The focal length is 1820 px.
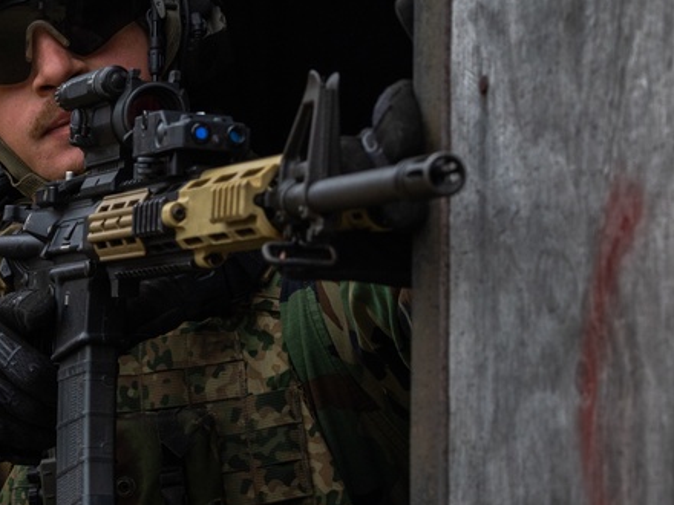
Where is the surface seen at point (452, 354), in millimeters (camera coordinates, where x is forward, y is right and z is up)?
(1856, 118, -104)

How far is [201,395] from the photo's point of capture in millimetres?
2636

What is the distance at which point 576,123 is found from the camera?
1.71m

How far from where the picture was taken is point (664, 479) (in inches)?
62.8

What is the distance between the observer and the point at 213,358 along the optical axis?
2640mm

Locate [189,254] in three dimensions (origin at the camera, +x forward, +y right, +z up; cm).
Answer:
(223, -18, 0)

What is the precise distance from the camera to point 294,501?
2539 millimetres

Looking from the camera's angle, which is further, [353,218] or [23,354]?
[23,354]

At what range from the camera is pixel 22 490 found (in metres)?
2.80

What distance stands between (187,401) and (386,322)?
425mm

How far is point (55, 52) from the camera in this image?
284 centimetres

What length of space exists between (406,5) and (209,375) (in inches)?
31.3

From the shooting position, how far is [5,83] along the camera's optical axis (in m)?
2.91

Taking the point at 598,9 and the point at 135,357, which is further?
the point at 135,357

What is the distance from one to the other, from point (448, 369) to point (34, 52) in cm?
124

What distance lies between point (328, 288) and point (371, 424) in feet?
0.66

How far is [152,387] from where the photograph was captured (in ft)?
8.86

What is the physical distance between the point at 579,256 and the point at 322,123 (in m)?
0.31

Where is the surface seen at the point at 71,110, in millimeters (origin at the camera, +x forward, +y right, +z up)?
(2594, -381, 203)

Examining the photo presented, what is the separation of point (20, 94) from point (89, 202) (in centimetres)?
44

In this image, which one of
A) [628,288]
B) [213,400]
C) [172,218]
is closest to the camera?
[628,288]

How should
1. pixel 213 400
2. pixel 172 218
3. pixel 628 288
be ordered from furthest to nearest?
pixel 213 400 → pixel 172 218 → pixel 628 288
